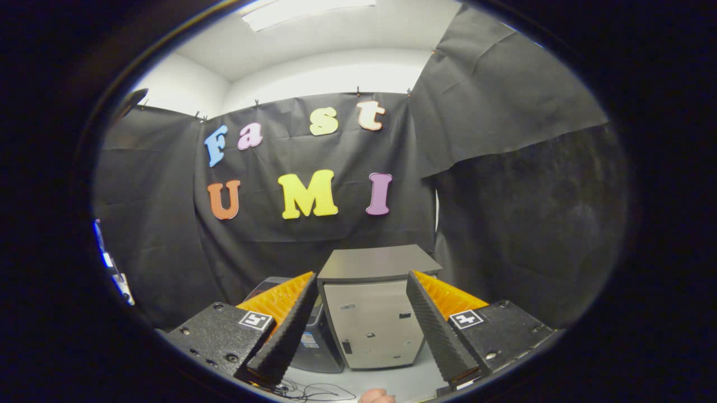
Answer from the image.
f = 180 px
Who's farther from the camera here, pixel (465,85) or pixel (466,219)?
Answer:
Pixel (466,219) is further.
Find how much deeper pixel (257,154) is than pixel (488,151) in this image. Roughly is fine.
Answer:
My estimate is 579 mm.
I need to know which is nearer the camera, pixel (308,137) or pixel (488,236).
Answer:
The closer one is pixel (488,236).
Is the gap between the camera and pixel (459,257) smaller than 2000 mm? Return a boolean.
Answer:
true
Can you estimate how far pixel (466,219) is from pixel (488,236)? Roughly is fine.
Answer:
178 mm
